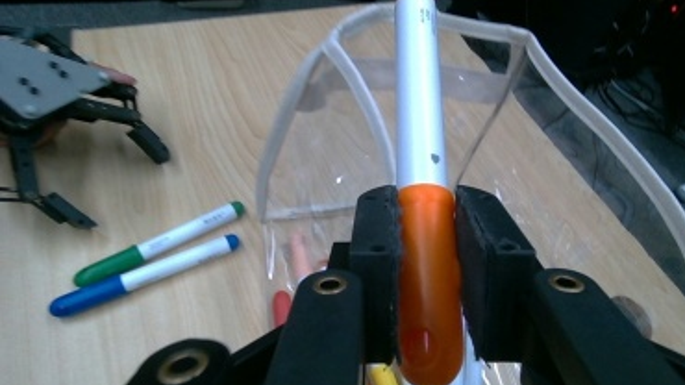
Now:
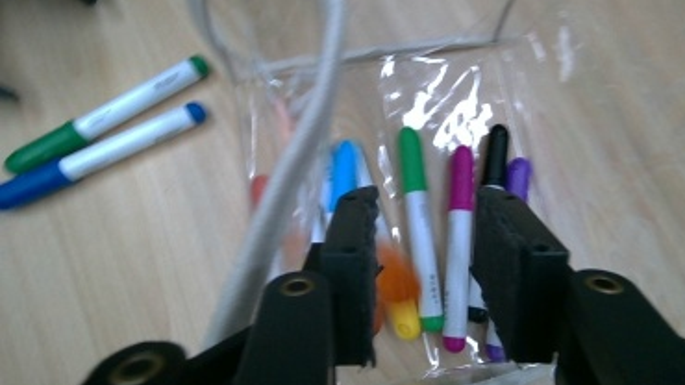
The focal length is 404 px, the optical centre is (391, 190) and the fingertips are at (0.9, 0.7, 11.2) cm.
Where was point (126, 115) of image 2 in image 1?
[179, 241]
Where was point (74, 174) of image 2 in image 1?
[130, 286]
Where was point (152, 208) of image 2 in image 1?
[187, 316]
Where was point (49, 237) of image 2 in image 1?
[94, 339]
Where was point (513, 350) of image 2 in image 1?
[488, 350]
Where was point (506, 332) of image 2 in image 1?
[477, 332]
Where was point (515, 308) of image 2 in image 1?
[483, 310]
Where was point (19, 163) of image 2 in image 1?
[84, 278]
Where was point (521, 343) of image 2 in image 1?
[492, 344]
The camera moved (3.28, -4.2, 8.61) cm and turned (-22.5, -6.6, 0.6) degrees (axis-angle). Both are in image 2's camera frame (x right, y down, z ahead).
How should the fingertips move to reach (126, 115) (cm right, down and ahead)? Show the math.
Match in image 1: (179, 241)
Lens distortion: small
Corrected for the turn = (179, 241) rotated by (22.5, 6.6, -0.6) degrees = (231, 83)
Parallax in x = 231 - 126 = 105 px
Pixels from centre = 231 - 391 = -160 px
Depth = (focal length * move right - pixels from centre * move ahead) / parallax = (404 * 3.28 - (-160) * 8.61) / 105 = (1325.12 - (-1377.6)) / 105 = 2702.72 / 105 = 25.7 cm
Right of the camera: about -17.0 cm
Down from the camera: about -4.8 cm
Offset = (right, down, depth) - fingertips = (-17.0, -4.8, 25.7) - (0.9, 0.7, 11.2) = (-17.9, -5.5, 14.5) cm
Between the fingers? no
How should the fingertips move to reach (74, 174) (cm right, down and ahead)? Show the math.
Match in image 1: (130, 286)
Lens distortion: small
Corrected for the turn = (130, 286) rotated by (22.5, 6.6, -0.6) degrees = (195, 126)
Parallax in x = 195 - 74 = 121 px
Pixels from centre = 195 - 391 = -196 px
Depth = (focal length * move right - pixels from centre * move ahead) / parallax = (404 * 3.28 - (-196) * 8.61) / 121 = (1325.12 - (-1687.56)) / 121 = 3012.68 / 121 = 24.9 cm
Right of the camera: about -19.7 cm
Down from the camera: about -1.0 cm
Offset = (right, down, depth) - fingertips = (-19.7, -1.0, 24.9) - (0.9, 0.7, 11.2) = (-20.6, -1.7, 13.7) cm
Between the fingers? no
